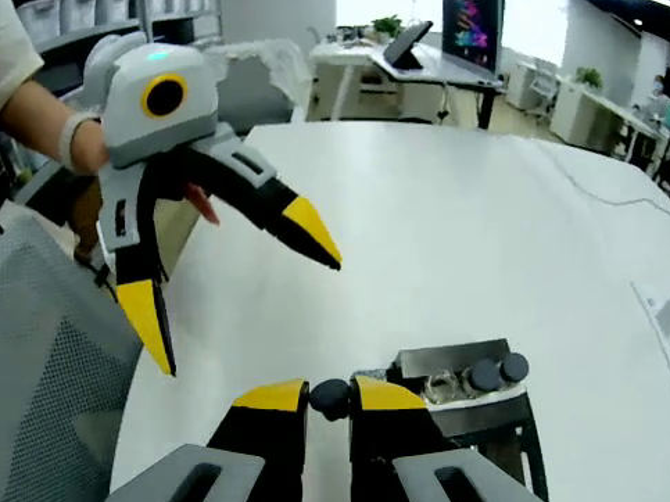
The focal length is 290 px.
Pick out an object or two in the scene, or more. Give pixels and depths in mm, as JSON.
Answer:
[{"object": "small dark rubber stopper", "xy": [333, 397], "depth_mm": 111}]

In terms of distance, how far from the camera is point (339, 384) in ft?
0.381

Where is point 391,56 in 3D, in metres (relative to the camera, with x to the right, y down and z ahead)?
(0.151, -0.497, 0.626)

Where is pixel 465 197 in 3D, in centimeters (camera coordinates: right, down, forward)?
(17.8, -7.1, 36.8)

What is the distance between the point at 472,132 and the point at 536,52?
4382 mm

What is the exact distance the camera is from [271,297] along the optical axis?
0.845ft

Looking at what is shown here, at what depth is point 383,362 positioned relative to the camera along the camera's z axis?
0.213 metres

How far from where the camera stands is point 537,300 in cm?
24.6

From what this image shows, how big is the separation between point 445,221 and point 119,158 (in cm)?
32.7

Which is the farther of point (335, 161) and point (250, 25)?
point (250, 25)

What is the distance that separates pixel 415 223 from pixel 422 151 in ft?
0.661

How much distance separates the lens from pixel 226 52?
1.102m

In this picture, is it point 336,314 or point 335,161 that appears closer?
point 336,314

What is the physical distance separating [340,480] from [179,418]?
0.124m

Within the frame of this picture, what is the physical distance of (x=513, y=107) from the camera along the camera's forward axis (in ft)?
11.163

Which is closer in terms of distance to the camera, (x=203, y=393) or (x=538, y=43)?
(x=203, y=393)

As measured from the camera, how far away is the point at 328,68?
7.803 feet

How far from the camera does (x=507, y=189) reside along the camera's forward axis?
390mm
